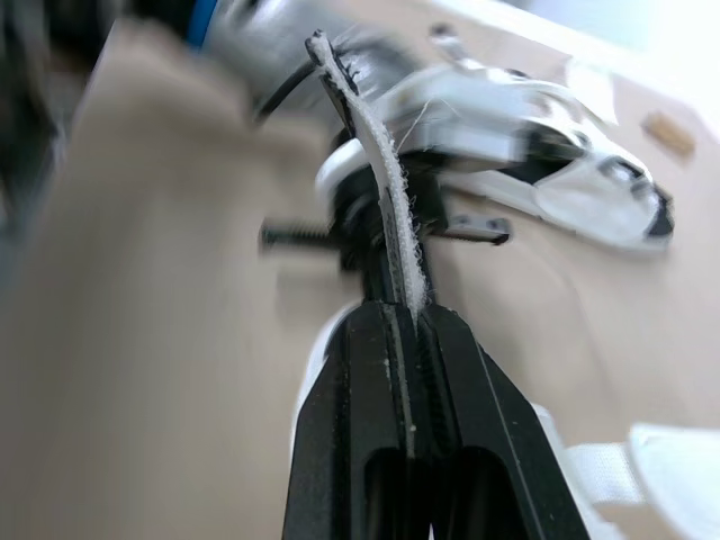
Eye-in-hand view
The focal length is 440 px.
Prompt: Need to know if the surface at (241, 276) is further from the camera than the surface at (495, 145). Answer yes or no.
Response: yes

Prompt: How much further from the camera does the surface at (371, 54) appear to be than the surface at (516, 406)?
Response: 153 millimetres

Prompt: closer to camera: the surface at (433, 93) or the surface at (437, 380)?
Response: the surface at (437, 380)

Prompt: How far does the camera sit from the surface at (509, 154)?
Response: 158 millimetres

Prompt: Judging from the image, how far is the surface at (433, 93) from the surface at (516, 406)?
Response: 117 millimetres

